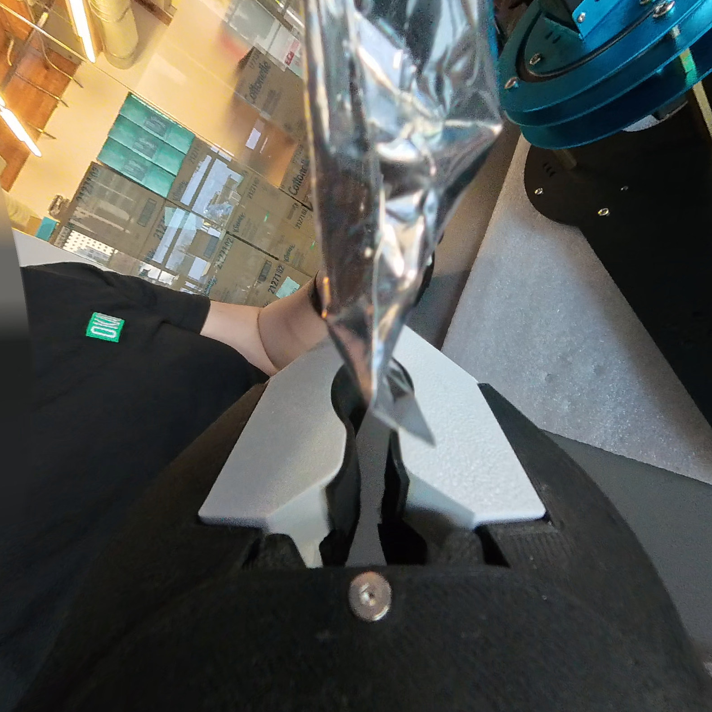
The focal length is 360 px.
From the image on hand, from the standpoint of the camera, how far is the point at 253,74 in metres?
2.15

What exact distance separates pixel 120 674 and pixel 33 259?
173.1 cm

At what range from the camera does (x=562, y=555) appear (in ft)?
0.19

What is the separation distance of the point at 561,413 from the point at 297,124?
2.64 metres

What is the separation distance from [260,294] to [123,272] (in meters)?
0.72

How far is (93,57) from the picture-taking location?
12.860ft

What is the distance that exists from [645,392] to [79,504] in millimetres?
355

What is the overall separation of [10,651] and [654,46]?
1.482ft

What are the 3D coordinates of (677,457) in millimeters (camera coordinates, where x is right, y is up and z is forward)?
(129, -40, 140)

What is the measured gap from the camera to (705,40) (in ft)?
0.43

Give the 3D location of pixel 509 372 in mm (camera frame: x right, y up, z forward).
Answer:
(95, -9, 217)

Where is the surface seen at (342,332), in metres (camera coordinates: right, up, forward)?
(-0.002, 0.005, 0.067)

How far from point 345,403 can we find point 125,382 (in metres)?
0.30

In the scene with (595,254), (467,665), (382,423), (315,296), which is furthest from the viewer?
(315,296)

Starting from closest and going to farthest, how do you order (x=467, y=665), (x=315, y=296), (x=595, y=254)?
(x=467, y=665) < (x=595, y=254) < (x=315, y=296)

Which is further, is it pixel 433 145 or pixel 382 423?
pixel 382 423

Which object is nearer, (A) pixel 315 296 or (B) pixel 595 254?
(B) pixel 595 254

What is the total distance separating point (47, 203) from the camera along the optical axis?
3.94 metres

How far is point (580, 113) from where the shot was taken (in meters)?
0.15

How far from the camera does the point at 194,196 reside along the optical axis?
207.6 centimetres

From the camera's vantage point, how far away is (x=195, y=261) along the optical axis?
6.988ft

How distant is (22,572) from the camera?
0.811 feet
